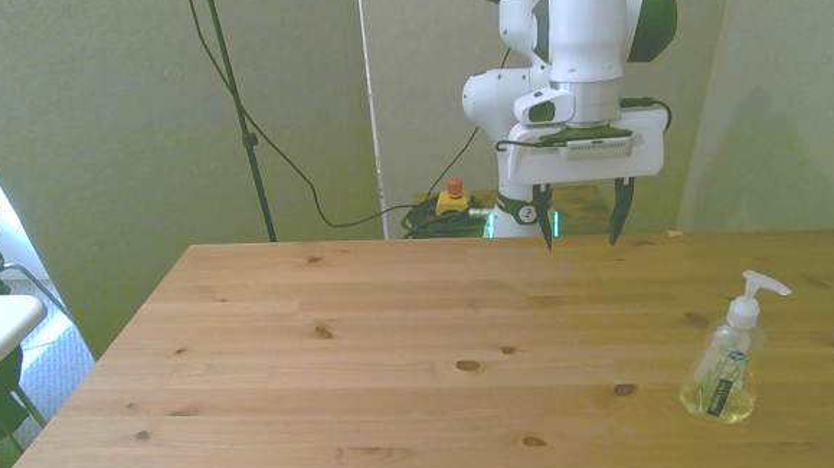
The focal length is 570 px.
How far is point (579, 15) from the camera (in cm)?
62.2
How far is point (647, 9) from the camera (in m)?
0.69
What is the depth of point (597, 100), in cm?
65.8
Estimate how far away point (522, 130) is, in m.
0.69
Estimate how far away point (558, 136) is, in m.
0.70
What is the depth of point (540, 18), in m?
0.69
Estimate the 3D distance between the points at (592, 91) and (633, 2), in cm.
14.2
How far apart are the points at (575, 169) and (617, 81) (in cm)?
11.4
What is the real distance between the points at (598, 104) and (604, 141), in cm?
6.1
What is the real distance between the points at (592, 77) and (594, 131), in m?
0.07
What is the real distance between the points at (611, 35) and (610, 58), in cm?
2.5
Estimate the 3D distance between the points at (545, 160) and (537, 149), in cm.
1.7
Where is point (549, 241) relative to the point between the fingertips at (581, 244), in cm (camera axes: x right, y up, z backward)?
-4.6, 0.3, 1.4
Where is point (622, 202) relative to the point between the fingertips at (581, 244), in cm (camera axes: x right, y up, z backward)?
4.5, 5.2, 3.9
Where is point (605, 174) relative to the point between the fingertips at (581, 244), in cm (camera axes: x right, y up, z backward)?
1.6, 8.4, 6.3
